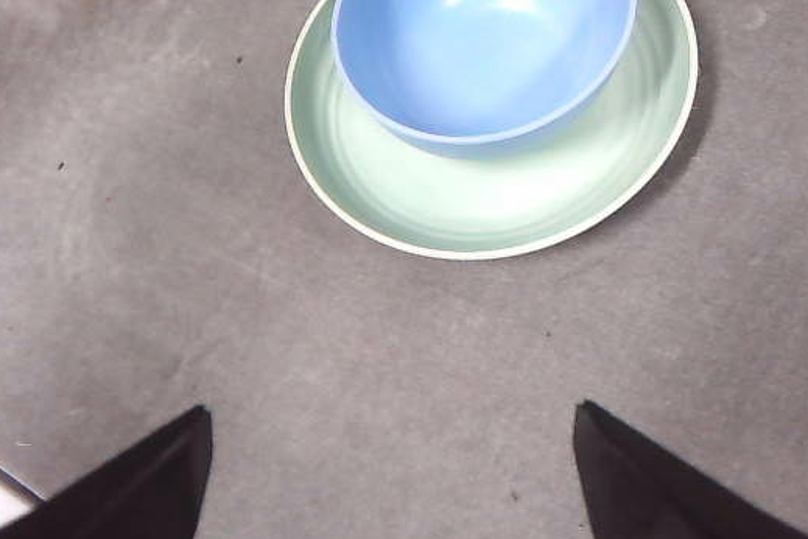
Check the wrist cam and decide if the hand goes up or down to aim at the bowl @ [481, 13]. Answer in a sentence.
To be aimed dead at the bowl @ [481, 13], I should move in my camera view up.
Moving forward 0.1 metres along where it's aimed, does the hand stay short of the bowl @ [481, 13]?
yes
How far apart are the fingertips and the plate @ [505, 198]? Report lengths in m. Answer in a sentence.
The plate @ [505, 198] lies roughly 0.233 metres from the fingertips.
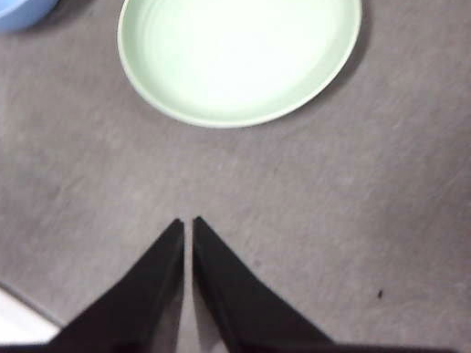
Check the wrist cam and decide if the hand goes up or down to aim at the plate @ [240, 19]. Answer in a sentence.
To be aimed dead at the plate, I should move in my camera view up.
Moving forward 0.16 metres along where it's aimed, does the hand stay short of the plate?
yes
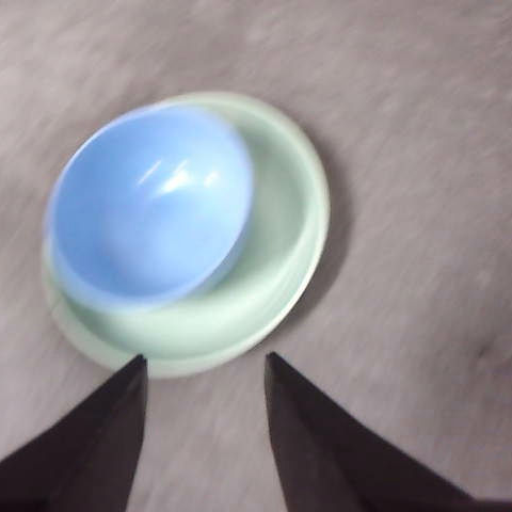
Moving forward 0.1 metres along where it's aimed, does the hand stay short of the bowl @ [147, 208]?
yes
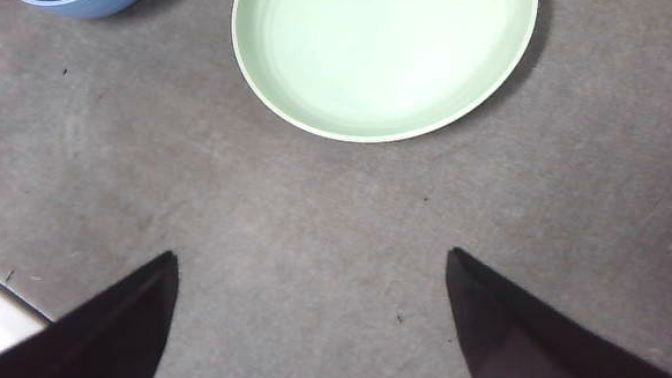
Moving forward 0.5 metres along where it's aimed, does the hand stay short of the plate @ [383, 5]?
no
